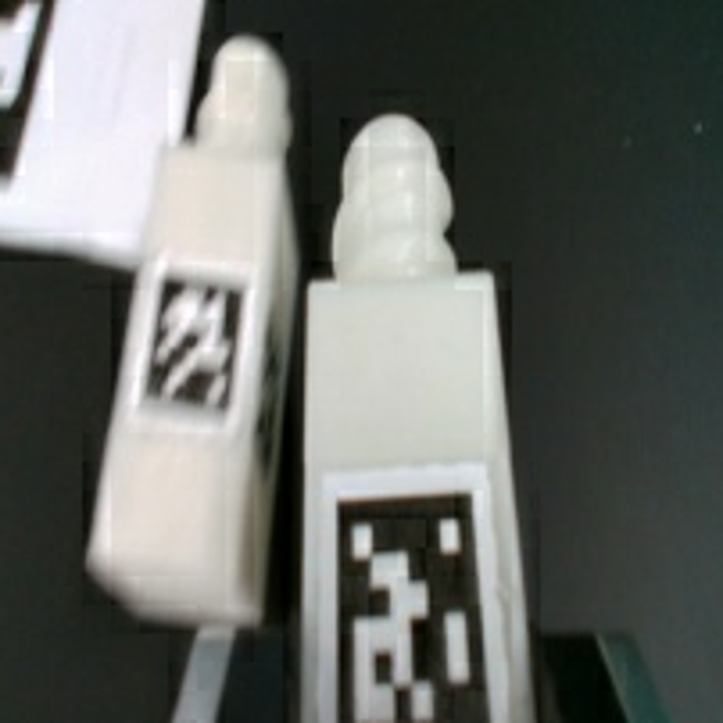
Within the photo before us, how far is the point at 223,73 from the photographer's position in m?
0.154

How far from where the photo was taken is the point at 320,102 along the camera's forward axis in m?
0.179

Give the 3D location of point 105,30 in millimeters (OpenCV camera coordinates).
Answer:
(-83, -60, 186)

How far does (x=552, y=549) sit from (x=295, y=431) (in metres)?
0.069

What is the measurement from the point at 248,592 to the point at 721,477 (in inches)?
4.80

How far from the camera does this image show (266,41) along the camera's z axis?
0.608ft

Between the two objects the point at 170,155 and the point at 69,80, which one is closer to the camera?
the point at 170,155

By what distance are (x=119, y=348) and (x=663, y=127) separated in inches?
6.52

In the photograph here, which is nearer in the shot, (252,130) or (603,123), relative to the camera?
(252,130)

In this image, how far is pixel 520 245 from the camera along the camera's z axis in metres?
0.165

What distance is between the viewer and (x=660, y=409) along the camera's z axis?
152 mm

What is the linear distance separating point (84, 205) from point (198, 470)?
8.0cm

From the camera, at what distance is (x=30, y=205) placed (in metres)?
0.170

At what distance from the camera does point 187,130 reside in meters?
0.177

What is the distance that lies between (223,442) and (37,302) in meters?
0.078

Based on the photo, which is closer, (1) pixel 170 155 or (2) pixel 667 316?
(1) pixel 170 155

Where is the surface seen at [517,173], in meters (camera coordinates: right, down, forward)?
(0.047, -0.032, 0.171)

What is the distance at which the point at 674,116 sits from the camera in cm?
17.4

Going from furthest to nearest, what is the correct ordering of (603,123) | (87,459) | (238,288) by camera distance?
(603,123)
(87,459)
(238,288)

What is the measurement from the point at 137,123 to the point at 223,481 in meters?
0.090

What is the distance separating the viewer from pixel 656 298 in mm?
160

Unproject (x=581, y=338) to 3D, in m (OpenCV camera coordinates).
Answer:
(0.062, -0.004, 0.157)

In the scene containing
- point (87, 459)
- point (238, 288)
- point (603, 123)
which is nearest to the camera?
point (238, 288)
